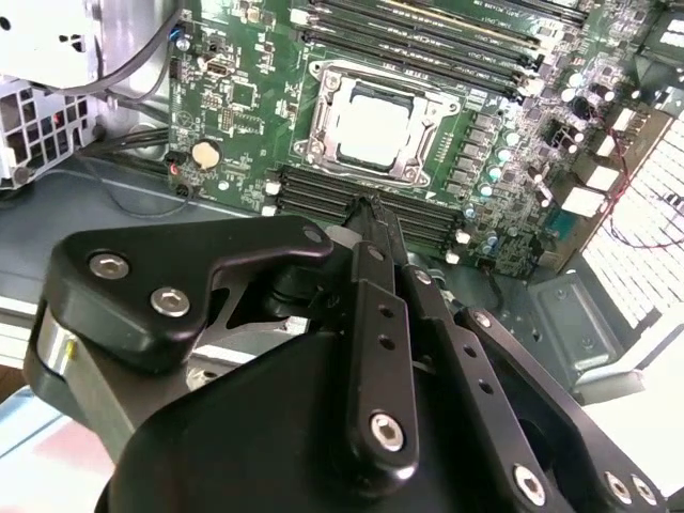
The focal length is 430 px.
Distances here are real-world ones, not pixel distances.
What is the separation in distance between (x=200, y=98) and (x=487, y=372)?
277mm

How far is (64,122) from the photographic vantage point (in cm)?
28.9

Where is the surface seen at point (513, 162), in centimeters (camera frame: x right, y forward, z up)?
(12.5, 30.4, 6.5)

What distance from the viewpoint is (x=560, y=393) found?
10.2 cm

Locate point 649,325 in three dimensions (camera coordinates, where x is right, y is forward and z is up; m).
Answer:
(0.157, 0.213, -0.037)

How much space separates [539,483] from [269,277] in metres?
0.07

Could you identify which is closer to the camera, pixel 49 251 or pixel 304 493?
pixel 304 493

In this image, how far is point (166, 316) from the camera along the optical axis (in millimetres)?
72

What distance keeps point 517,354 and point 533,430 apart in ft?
0.07

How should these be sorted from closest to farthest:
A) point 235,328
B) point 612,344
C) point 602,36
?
point 235,328, point 612,344, point 602,36

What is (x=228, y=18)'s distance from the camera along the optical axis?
0.27 m

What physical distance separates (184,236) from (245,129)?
233mm

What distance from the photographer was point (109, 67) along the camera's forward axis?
0.30 metres

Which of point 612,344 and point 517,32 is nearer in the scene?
point 612,344

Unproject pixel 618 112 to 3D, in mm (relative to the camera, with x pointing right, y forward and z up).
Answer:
(178, 268, 90)

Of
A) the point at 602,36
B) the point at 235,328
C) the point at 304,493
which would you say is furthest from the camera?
the point at 602,36

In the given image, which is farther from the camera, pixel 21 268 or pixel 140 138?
pixel 140 138

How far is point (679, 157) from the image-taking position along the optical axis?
0.765 feet

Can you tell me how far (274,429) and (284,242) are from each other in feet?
0.17

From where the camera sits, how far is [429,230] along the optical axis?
337 mm

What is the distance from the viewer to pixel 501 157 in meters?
0.29

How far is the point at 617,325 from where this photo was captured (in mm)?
240

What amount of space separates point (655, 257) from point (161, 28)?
30.3cm
